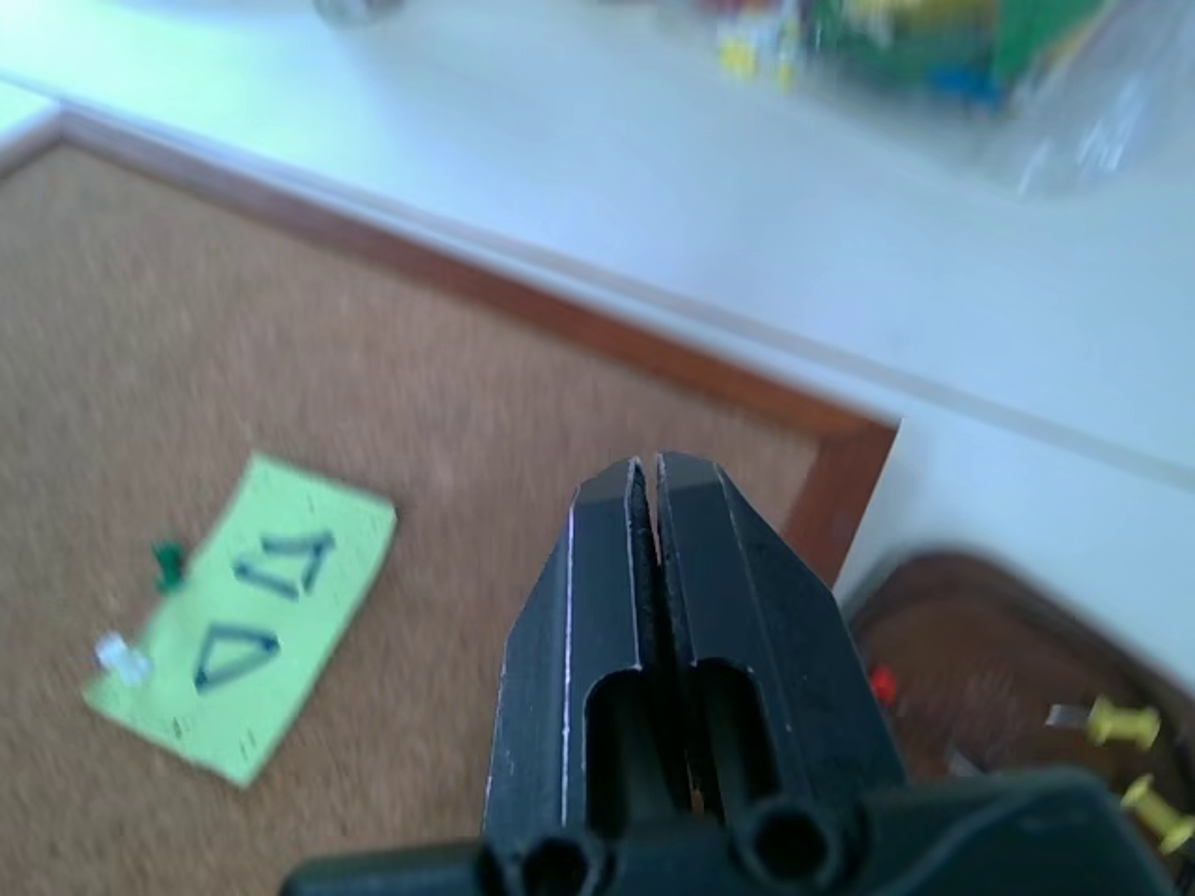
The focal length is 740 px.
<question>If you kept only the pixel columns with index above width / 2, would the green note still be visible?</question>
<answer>No</answer>
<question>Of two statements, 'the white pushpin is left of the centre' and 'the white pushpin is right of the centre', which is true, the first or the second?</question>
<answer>The first</answer>
